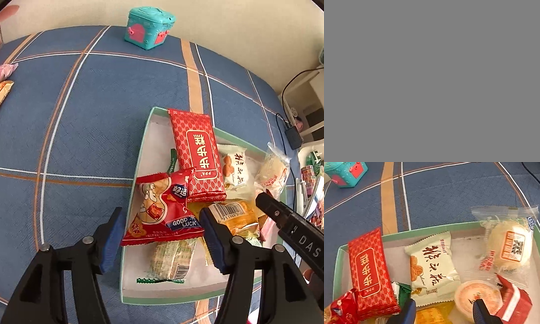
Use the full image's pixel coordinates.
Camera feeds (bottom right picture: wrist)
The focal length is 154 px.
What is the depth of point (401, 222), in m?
0.230
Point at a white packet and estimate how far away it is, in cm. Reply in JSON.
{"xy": [433, 266], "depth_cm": 18.1}
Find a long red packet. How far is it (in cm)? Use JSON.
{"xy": [373, 271], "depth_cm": 16.8}
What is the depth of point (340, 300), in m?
0.147
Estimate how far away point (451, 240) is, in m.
0.210
